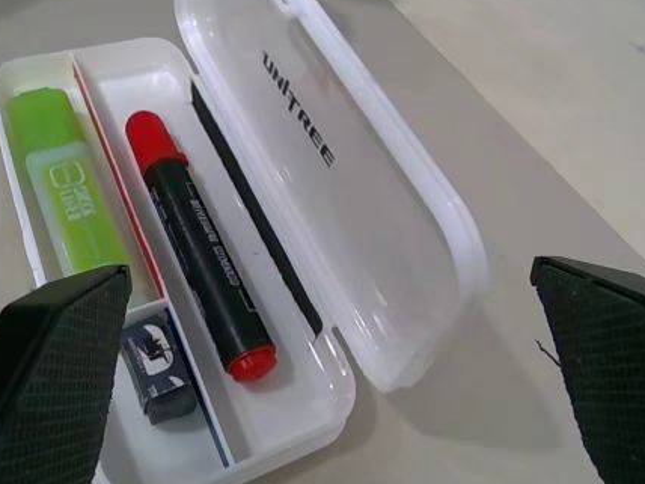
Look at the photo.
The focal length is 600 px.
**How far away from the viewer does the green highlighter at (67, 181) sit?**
I'd say 9 inches.

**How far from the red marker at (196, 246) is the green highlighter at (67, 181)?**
About 2 inches, straight-line.

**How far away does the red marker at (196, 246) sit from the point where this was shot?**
Looks like 8 inches.

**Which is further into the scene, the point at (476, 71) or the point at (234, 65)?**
It's the point at (476, 71).

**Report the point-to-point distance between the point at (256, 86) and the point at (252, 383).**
approx 4 inches

